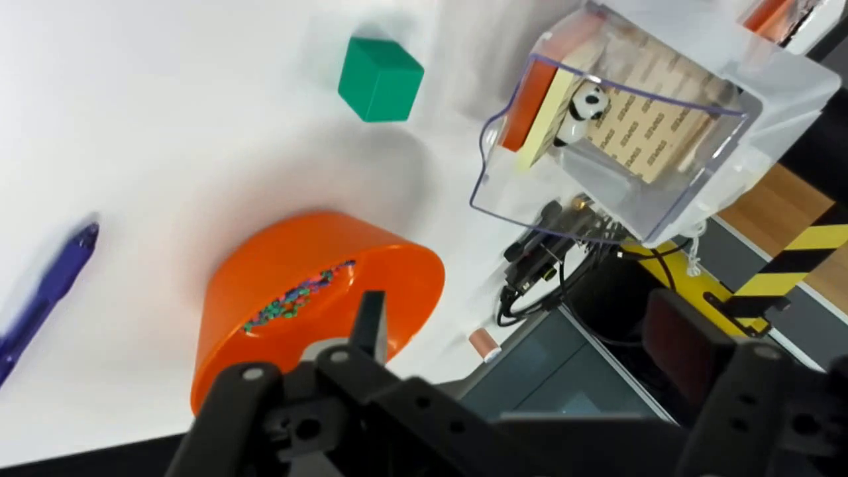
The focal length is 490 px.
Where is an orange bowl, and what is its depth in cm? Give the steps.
Pixel: (265, 265)
Opposite edges: (201, 329), (441, 259)
Size in the image = sqrt((441 - 201)**2 + (329 - 259)**2) = 250 px
True size ~ 14.6 cm
Depth = focal length * true size / size in the image = 490 * 14.6 / 250 = 28.6 cm
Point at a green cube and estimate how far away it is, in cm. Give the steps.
Pixel: (381, 79)
Opposite edges: (342, 72), (418, 91)
Size in the image = sqrt((418 - 342)**2 + (91 - 72)**2) = 78 px
True size ~ 4.0 cm
Depth = focal length * true size / size in the image = 490 * 4.0 / 78 = 25.1 cm
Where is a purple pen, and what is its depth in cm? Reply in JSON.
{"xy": [50, 285], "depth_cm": 22.6}
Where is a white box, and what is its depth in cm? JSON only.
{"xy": [788, 87], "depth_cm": 29.4}
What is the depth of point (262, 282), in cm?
25.3
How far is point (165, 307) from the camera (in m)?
0.298
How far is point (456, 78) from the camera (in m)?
0.307
